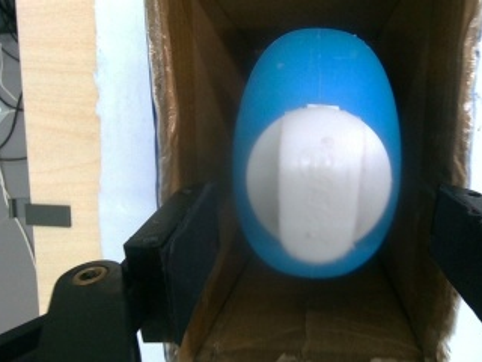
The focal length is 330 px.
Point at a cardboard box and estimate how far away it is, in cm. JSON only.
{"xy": [374, 314], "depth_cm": 13.6}
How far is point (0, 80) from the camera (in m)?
0.972
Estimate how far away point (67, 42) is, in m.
0.285
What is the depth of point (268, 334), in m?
0.126
